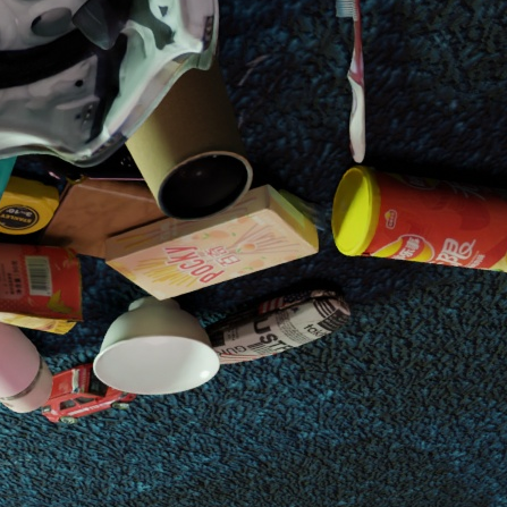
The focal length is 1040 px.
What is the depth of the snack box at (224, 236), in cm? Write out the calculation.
Opposite edges: (113, 269), (309, 209)
Real span ≈ 16.9 cm
Span in the image = sqrt((309 - 113)^2 + (269 - 209)^2) = 205 px
Distance = focal length * real span / span in the image = 1040 * 16.9 / 205 = 85.7 cm
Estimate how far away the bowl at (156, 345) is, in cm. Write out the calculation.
Opposite edges: (92, 361), (220, 361)
Real span ≈ 12.1 cm
Span in the image = 220 - 92 = 128 px
Distance = focal length * real span / span in the image = 1040 * 12.1 / 128 = 98.3 cm
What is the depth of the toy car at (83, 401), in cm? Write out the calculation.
Opposite edges: (46, 418), (135, 394)
Real span ≈ 9.6 cm
Span in the image = sqrt((135 - 46)^2 + (418 - 394)^2) = 92 px
Distance = focal length * real span / span in the image = 1040 * 9.6 / 92 = 108.5 cm
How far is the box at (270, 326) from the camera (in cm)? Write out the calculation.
Opposite edges: (212, 347), (347, 303)
Real span ≈ 13.6 cm
Span in the image = sqrt((347 - 212)^2 + (347 - 303)^2) = 142 px
Distance = focal length * real span / span in the image = 1040 * 13.6 / 142 = 99.6 cm
